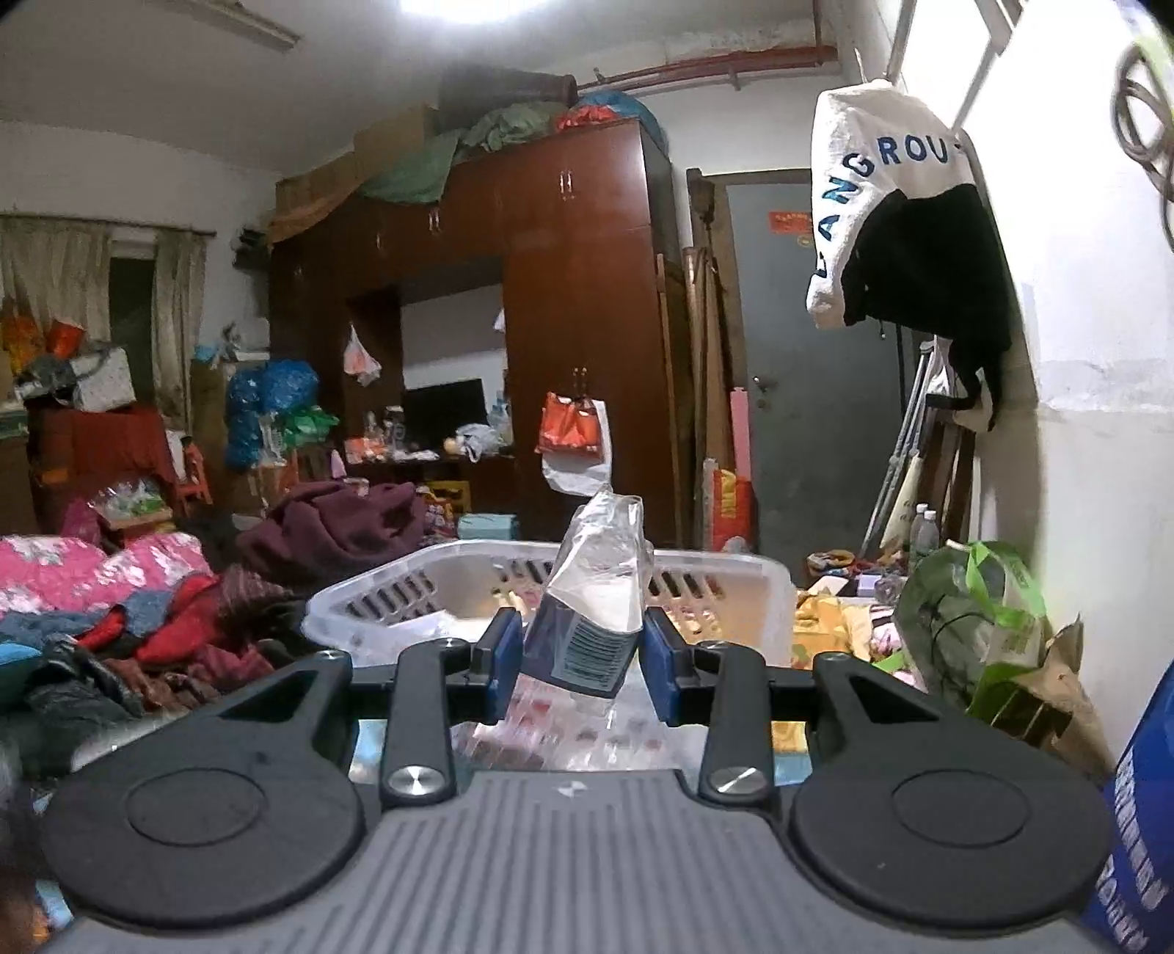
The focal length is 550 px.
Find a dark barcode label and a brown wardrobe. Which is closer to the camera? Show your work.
Dark barcode label: pixel (593, 660), depth ~ 12.6 cm
Brown wardrobe: pixel (569, 220), depth ~ 237.5 cm
Depths: 12.6 < 237.5
Closer: dark barcode label
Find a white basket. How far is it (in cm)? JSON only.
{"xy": [731, 597], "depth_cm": 37.3}
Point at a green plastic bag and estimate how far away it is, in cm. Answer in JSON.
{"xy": [947, 610], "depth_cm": 76.5}
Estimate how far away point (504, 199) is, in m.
2.475
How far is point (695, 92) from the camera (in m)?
2.513
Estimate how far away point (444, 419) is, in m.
3.114
